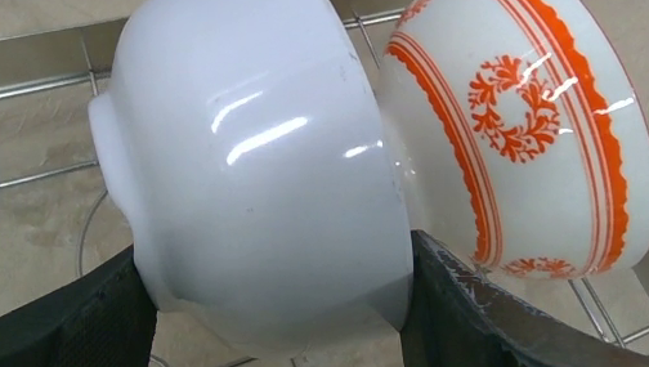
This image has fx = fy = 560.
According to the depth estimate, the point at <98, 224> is 23.5 cm from the camera.
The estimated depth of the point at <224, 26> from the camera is 10.7 cm.
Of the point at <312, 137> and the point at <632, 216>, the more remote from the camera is the point at <632, 216>.
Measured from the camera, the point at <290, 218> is 10.4 cm away.
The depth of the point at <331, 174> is 10.4 cm.
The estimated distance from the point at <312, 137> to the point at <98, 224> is 16.4 cm.
